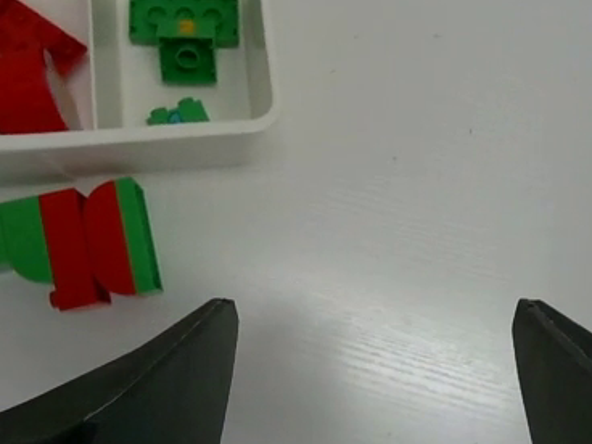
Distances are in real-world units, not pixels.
Now find how far the spot at pixel [45, 245] is from the spot at pixel [176, 317].
~0.079 m
Now find how far the spot at pixel [439, 108] is from the spot at pixel [164, 81].
~0.172 m
Now find how far the spot at pixel [61, 283] is from the spot at pixel [407, 24].
~0.263 m
Quick one: depth of the spot at pixel [164, 81]?
~0.392 m
For this image, determine the depth of the spot at pixel [439, 108].
~0.405 m
Tell me the distance between the camera and the spot at pixel [176, 317].
~0.377 m
